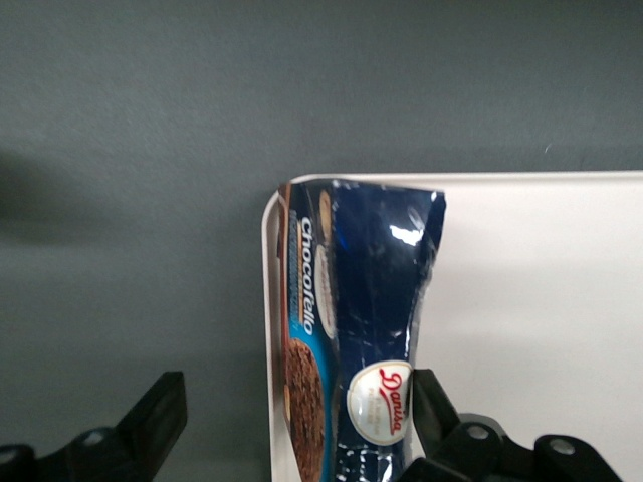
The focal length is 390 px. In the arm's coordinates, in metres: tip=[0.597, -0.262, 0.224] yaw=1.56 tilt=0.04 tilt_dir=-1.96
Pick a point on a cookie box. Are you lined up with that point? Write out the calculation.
Cookie box: pixel (358, 340)
Going straight down, the gripper lands at: (295, 370)
Gap right in the image ≈ 0.025 m
Gap up in the image ≈ 0.022 m
Image right, in the arm's axes = (cos(yaw), sin(yaw)) = (cos(1.56), sin(1.56)) = (0.011, 1.000)
Image up, in the arm's axes = (-sin(yaw), cos(yaw)) = (-1.000, 0.011)
Move = gap right · image right + gap up · image up = 0.025 · (0.011, 1.000) + 0.022 · (-1.000, 0.011) = (-0.022, 0.025) m
New position = tip + move = (0.597, -0.262) + (-0.022, 0.025) = (0.575, -0.237) m
Distance to move = √((-0.022)² + 0.025²) = 0.033 m
Lined up (within 0.02 m)? 0.033 ≥ 0.02, so no
